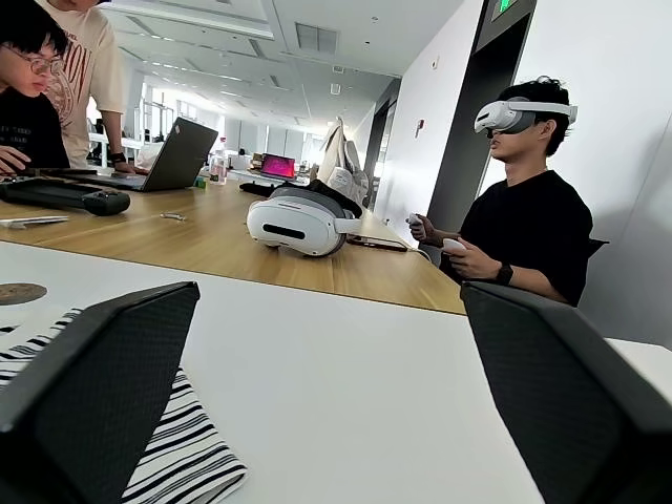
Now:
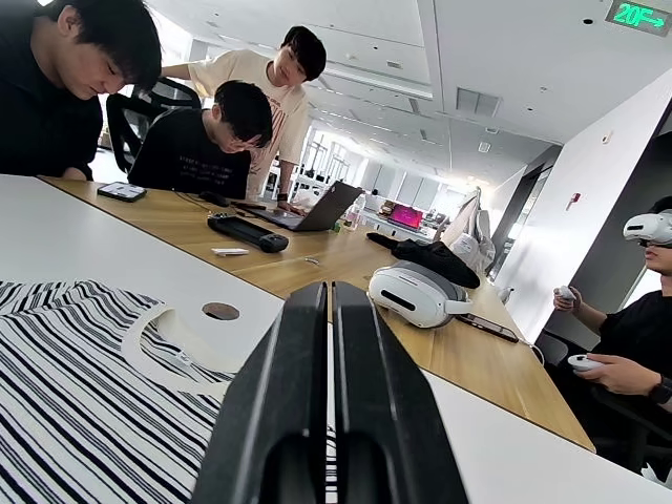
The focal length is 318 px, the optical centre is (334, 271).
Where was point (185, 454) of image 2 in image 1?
out of view
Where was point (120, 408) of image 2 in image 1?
out of view
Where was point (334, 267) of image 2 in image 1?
[204, 219]
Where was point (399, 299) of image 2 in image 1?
[285, 230]
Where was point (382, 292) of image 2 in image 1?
[265, 227]
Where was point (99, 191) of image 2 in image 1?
out of view
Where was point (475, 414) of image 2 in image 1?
[391, 319]
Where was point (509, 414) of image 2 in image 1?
[420, 310]
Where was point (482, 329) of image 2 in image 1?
[374, 246]
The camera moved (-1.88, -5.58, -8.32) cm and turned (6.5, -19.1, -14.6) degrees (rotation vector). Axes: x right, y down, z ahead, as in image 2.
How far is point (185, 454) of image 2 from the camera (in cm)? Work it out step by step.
Same point in image 1: out of view, so can't triangulate
Estimated depth ≈ 22.3 cm
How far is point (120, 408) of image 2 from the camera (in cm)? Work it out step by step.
Same point in image 1: out of view, so can't triangulate
Estimated depth ≈ 23.9 cm
